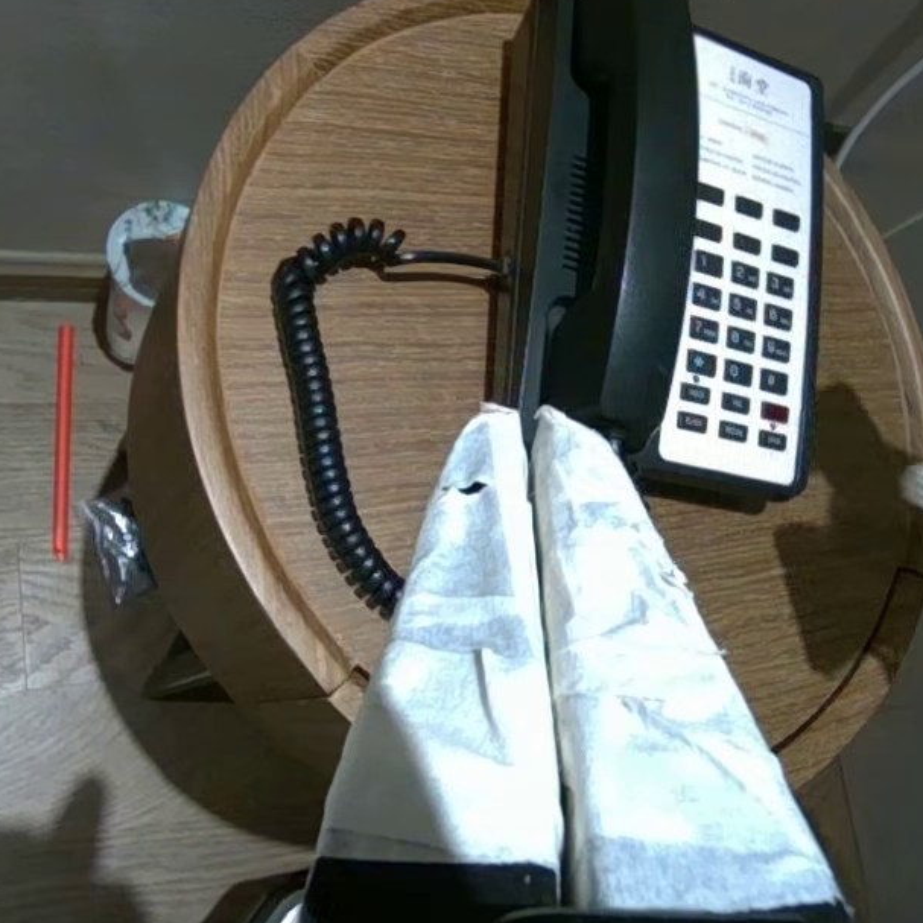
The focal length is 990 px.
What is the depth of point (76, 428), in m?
0.942
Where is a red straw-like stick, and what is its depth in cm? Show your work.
Position in the image: (69, 338)
Opposite edges: (59, 560), (67, 324)
Apparent size = √((67 − 59)² + (560 − 324)²) = 236 px
Actual size ≈ 23.1 cm
Depth = focal length × actual size ÷ apparent size = 990 × 23.1 ÷ 236 = 96.9 cm
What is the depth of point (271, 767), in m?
0.941
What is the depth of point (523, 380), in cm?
39.8
